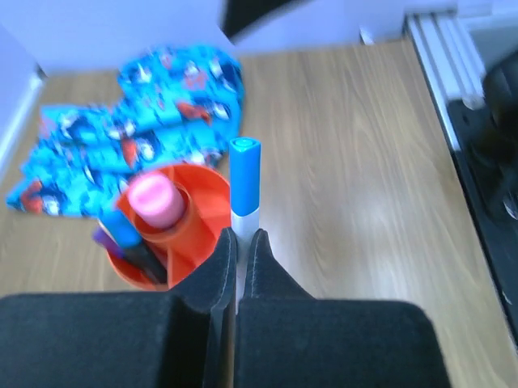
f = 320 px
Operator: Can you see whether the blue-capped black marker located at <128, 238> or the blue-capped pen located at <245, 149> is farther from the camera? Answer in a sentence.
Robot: Of the pair the blue-capped black marker located at <128, 238> and the blue-capped pen located at <245, 149>, the one farther out is the blue-capped black marker.
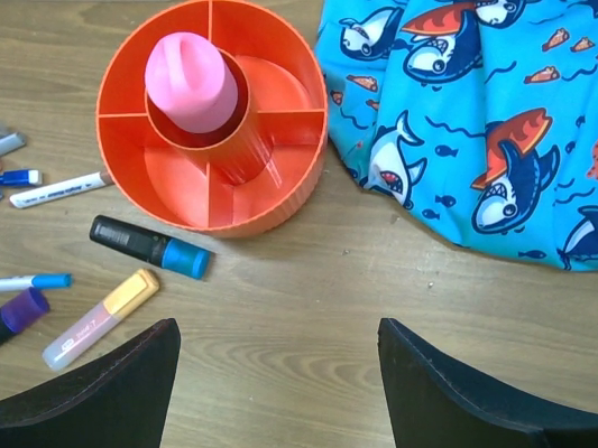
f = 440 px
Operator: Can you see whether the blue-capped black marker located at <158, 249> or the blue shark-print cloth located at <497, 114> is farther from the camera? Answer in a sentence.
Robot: Of the pair the blue-capped black marker located at <158, 249> and the blue shark-print cloth located at <497, 114>, the one farther out is the blue-capped black marker.
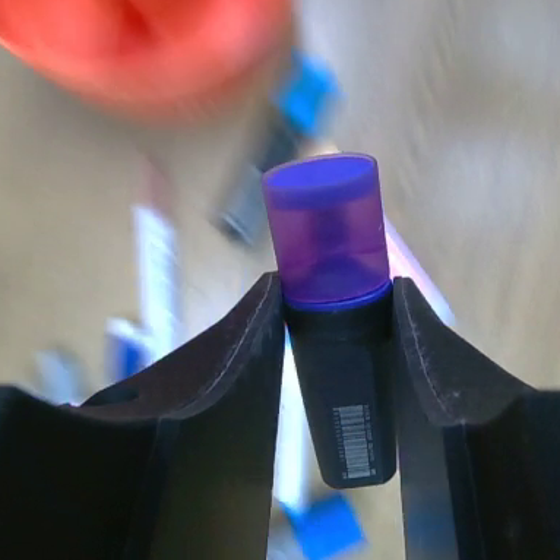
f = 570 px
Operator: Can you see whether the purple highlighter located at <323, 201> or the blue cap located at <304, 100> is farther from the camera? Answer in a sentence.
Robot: Of the pair the purple highlighter located at <323, 201> and the blue cap located at <304, 100>, the one farther out is the blue cap.
